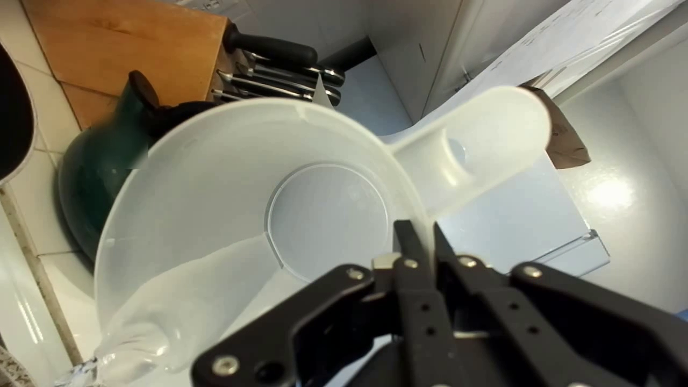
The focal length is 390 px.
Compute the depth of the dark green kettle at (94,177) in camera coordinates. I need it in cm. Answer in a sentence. The dark green kettle at (94,177) sits 37.5 centimeters from the camera.
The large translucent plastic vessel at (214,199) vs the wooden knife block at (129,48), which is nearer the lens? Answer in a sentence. Depth-wise, of the large translucent plastic vessel at (214,199) and the wooden knife block at (129,48), the nearer is the large translucent plastic vessel.
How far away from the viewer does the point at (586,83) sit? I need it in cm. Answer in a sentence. The distance between the lens and the point at (586,83) is 178.7 centimeters.
